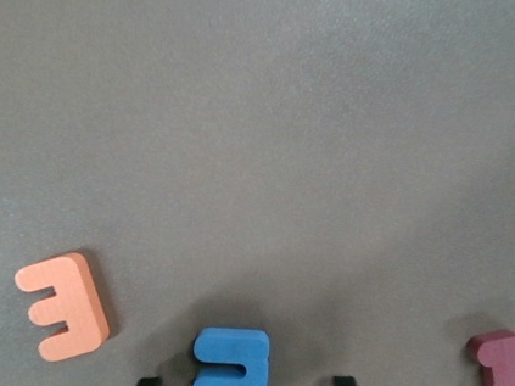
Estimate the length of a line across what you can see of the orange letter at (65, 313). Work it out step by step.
Physical size: about 3.1 cm
Edges: (47, 261), (79, 353)
Apparent size = sqrt((79 - 47)^2 + (353 - 261)^2) = 97 px
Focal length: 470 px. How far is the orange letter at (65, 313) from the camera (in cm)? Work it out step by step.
Distance = focal length * physical size / apparent size = 470 * 3.1 / 97 = 15.0 cm
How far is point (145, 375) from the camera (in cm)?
15.8
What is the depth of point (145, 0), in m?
0.14
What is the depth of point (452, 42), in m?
0.15
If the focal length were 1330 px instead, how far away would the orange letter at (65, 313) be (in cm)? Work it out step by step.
Distance = focal length * physical size / apparent size = 1330 * 3.1 / 97 = 42.5 cm
